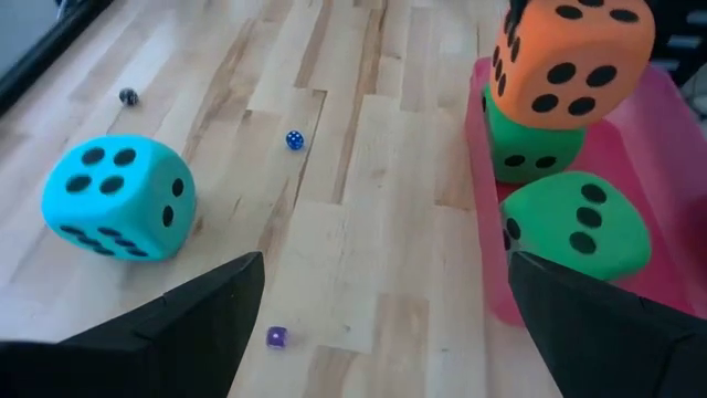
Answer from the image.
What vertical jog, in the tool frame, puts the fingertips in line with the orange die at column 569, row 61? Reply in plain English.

In the end effector frame, the vertical misalignment between the approach axis and the orange die at column 569, row 61 is 0.063m up.

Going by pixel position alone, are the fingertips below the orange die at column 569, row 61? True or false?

True.

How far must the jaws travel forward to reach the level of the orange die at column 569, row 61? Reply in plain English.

Along the gripper's pointing direction, the orange die at column 569, row 61 lies ahead of the fingertips by 0.145m.

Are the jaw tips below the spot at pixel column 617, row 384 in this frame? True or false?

False.

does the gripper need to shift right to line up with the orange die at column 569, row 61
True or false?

true

